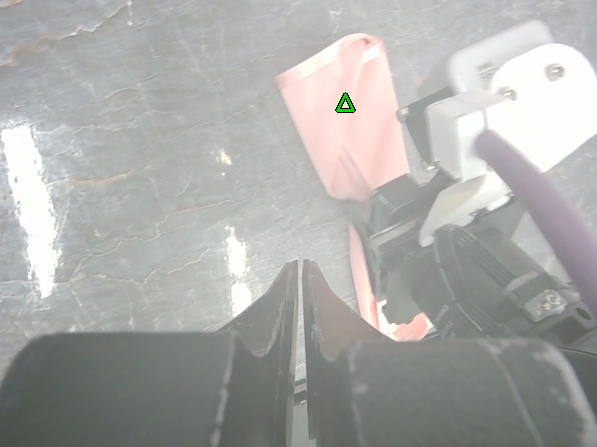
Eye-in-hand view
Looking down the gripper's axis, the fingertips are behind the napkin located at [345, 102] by 14.7 cm.
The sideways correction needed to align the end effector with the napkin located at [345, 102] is 3.1 cm to the right.
